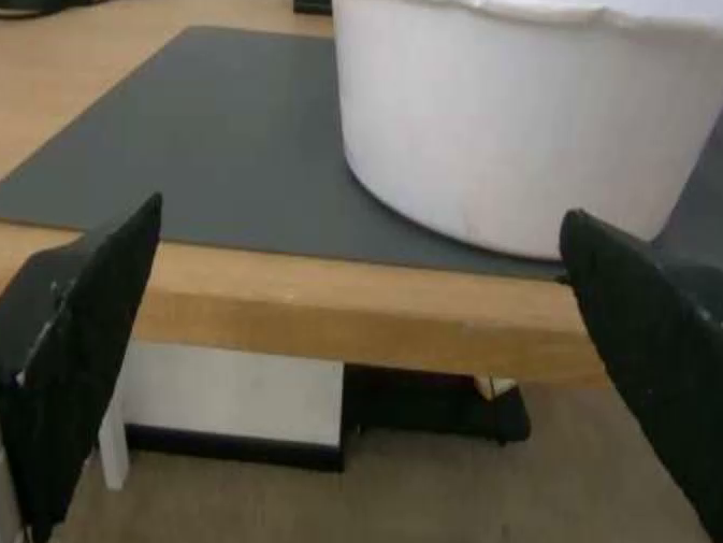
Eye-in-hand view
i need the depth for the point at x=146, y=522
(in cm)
Roughly 105.9 cm from the viewpoint.
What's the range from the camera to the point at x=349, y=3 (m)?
0.246 m or so.
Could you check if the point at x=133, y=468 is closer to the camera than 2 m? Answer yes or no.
yes
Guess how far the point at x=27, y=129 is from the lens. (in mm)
Depth: 328 mm.
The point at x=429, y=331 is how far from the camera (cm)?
Its depth is about 23.2 cm.
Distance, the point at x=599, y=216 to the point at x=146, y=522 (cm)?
Straight line: 106.2 cm.
